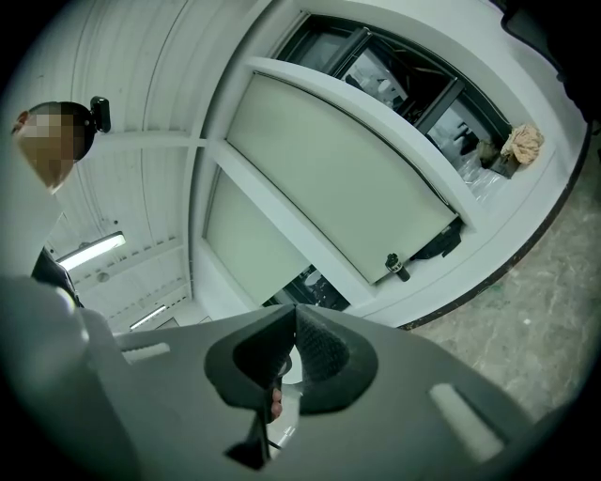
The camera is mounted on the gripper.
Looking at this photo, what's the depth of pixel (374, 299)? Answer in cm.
88.6 centimeters.
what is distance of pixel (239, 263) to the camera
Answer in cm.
184.5 centimeters.
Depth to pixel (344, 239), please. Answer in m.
0.974 meters.
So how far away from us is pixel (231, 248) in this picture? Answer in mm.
1840 millimeters.
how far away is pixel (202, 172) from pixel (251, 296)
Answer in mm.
1826 millimeters.
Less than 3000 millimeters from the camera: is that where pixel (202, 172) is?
Yes.
